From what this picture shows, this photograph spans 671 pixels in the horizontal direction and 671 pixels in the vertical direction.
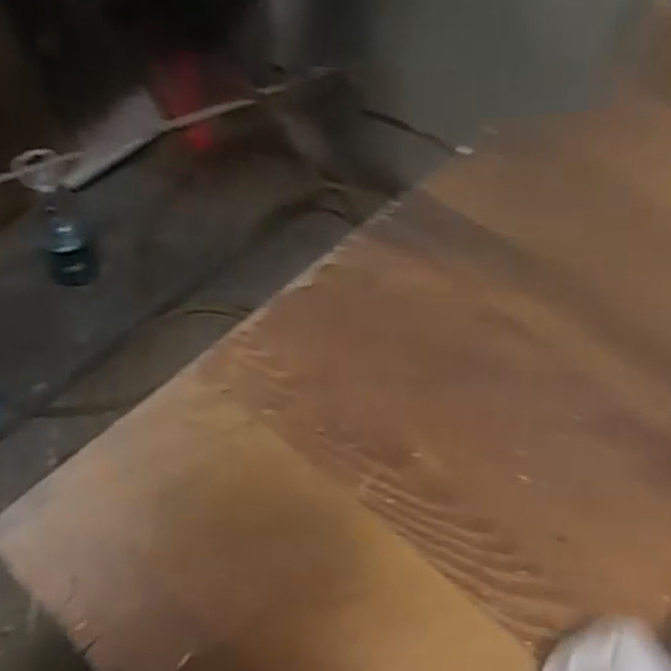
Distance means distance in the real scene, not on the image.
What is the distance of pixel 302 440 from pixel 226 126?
1261 millimetres

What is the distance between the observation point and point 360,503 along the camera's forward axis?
44.1cm

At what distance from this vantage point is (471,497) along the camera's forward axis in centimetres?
45.2

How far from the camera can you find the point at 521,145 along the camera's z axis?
628 mm

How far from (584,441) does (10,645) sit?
99.9 cm

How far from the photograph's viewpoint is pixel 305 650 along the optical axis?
0.380 meters

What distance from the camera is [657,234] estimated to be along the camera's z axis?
584mm

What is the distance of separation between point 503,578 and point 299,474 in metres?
0.131

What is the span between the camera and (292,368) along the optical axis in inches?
19.34

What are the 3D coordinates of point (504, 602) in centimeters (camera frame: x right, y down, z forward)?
(9.4, 15.0, 41.7)

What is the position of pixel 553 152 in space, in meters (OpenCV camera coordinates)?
(0.162, -0.133, 0.618)

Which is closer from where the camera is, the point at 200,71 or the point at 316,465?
the point at 316,465

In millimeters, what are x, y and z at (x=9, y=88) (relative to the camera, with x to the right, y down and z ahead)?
(-568, -422, 1359)

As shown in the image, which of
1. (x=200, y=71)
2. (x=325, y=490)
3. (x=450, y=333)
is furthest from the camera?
(x=200, y=71)

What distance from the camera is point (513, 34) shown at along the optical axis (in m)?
1.281

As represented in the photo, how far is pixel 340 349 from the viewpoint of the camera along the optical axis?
0.496m

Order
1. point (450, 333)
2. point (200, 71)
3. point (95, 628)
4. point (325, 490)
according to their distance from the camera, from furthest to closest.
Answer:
point (200, 71)
point (450, 333)
point (325, 490)
point (95, 628)

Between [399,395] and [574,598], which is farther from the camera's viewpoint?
[399,395]

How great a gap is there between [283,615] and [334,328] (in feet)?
0.628

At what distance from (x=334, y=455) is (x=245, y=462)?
2.15 inches

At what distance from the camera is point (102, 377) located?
4.567 feet

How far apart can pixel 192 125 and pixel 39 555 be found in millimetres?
1301
